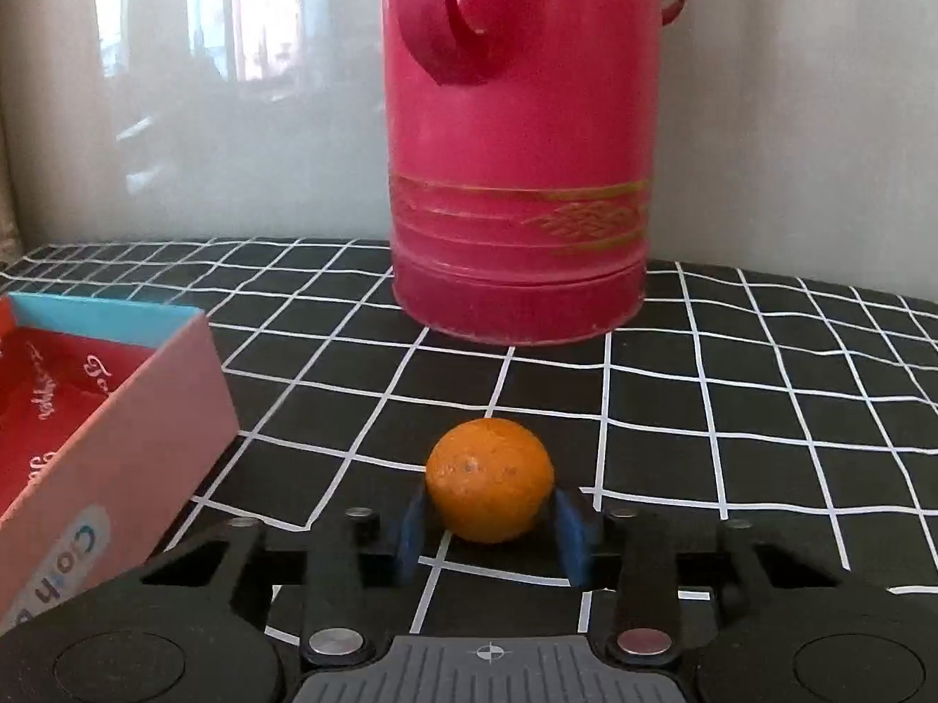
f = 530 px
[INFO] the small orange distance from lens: 14.4 cm
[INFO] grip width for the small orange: 3.6 cm
